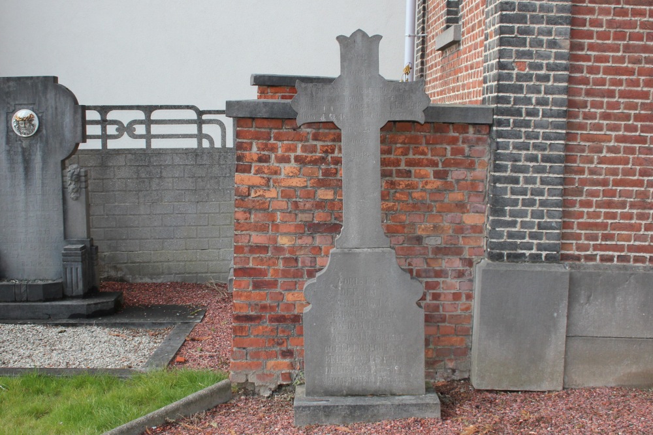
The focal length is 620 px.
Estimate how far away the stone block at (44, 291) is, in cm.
669.1
